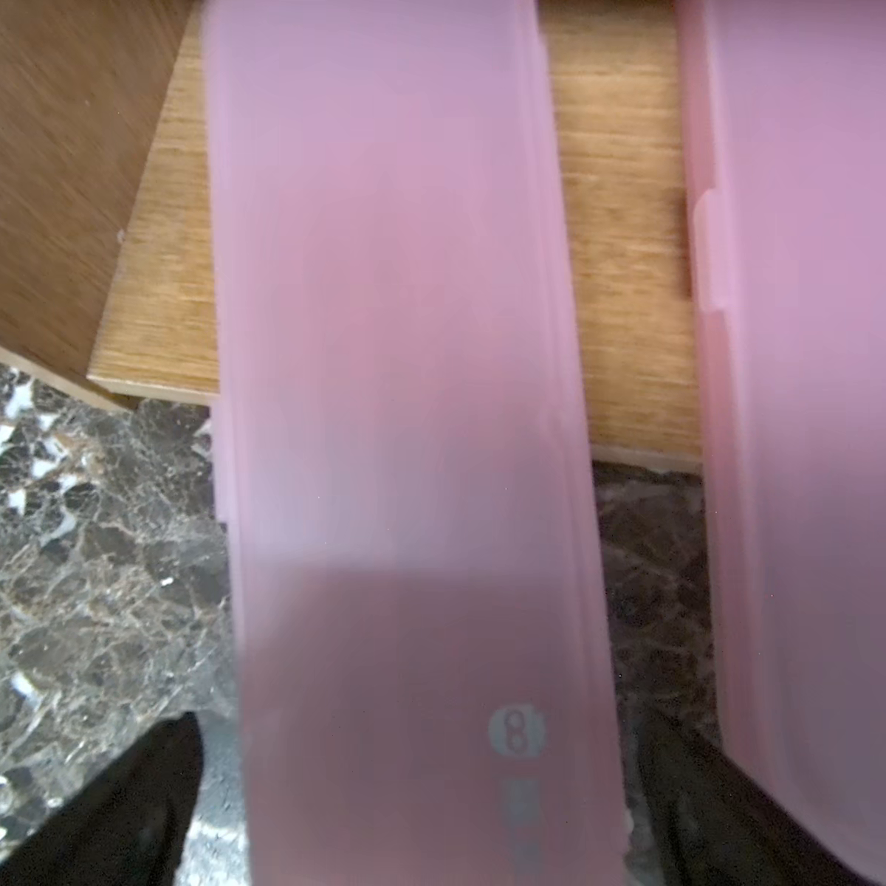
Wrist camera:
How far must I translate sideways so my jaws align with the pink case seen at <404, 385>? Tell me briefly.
For the pink case seen at <404, 385>: 3 millimetres left.
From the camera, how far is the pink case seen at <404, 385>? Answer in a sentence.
Its depth is about 114 millimetres.
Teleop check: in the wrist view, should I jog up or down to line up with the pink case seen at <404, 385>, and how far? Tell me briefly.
Estimate: 50 millimetres up.
